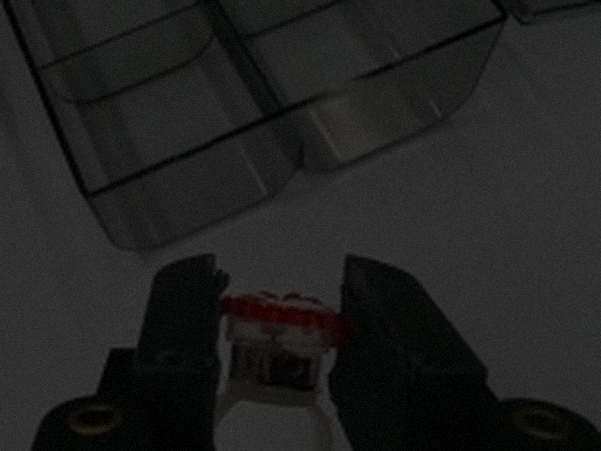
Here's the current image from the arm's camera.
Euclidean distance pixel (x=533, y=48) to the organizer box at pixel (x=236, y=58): 10.2 centimetres.
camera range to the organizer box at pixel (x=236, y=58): 23.9 centimetres.
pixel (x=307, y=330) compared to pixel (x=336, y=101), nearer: Pixel (x=307, y=330).
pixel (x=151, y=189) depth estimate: 17.7 centimetres.
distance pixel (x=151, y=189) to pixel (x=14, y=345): 6.8 centimetres.
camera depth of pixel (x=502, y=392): 19.4 centimetres.
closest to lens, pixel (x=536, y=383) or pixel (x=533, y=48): Pixel (x=536, y=383).
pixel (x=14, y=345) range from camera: 19.4 centimetres.
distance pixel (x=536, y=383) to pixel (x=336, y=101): 9.5 centimetres.
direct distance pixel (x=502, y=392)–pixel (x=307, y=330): 12.3 centimetres.
